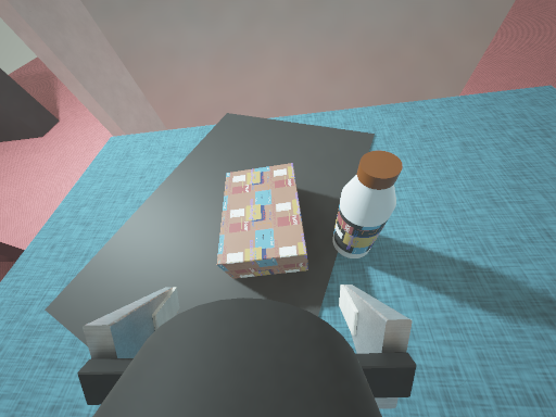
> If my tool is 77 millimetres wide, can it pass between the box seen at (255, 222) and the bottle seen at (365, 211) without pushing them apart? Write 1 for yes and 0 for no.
0
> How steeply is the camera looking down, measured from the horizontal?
About 55 deg
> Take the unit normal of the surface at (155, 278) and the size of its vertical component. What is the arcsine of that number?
About 90 deg
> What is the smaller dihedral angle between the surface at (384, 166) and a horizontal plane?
About 0 deg
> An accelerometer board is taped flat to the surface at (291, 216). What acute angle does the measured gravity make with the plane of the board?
About 90 deg
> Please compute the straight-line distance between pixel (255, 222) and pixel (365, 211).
About 122 millimetres
